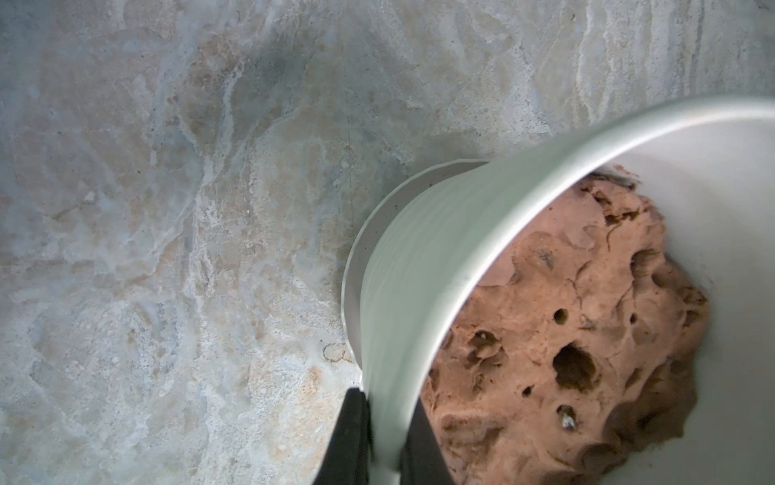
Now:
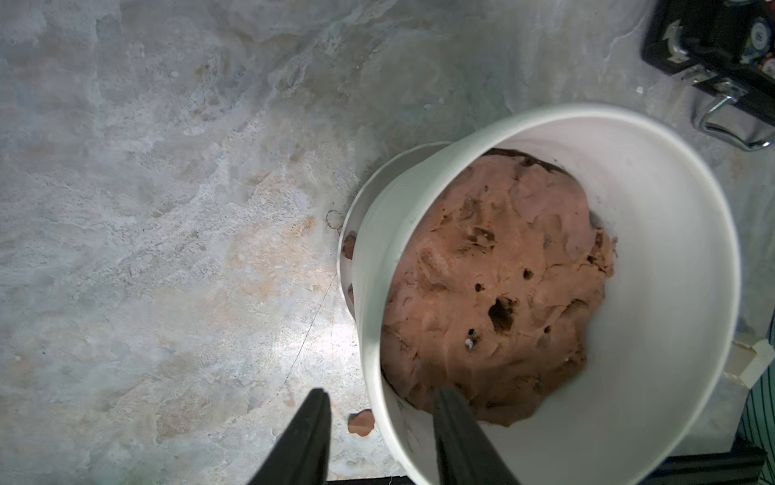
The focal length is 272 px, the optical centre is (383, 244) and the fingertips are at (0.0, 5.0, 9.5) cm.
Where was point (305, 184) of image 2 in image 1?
[285, 346]
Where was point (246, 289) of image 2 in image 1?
[307, 467]
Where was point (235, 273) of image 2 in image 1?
[288, 462]
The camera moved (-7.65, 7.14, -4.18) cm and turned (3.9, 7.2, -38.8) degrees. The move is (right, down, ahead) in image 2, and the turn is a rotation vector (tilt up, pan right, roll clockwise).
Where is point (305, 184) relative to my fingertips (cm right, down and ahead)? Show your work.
In image 1: (285, 346)
Lens distortion: small
Without the rotation = (285, 346) rotated by (-3.9, -7.2, 38.8) degrees = (191, 270)
Shift in x = 191 - 305 = -114 px
Pixels from centre = 191 - 383 = -192 px
Depth = (focal length · move right - pixels from centre · move ahead) / shift = (272 · (-7.65) - (-192) · (-4.18)) / (-114) = (-2080.8 - 802.56) / (-114) = -2883.36 / (-114) = 25.3 cm
Right of the camera ≈ -7.2 cm
Down from the camera ≈ -5.3 cm
Offset = (right, down, depth) - fingertips = (-7.2, -5.3, 25.3) - (0.0, 5.0, 9.5) = (-7.2, -10.3, 15.8) cm
Between the fingers? no
